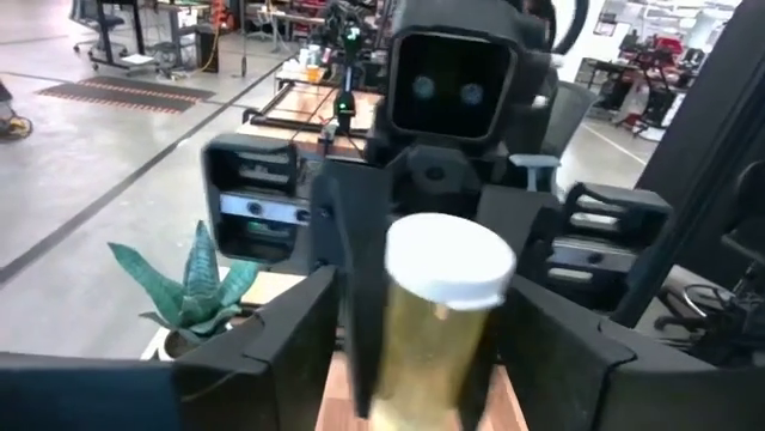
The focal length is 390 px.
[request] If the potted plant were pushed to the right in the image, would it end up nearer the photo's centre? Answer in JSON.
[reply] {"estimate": "yes"}
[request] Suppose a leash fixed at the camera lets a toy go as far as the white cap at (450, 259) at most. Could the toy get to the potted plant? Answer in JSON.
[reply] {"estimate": "no"}
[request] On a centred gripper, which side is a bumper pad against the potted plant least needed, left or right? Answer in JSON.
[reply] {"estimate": "right"}
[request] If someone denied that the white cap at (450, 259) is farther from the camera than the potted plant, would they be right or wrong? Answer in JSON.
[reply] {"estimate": "right"}
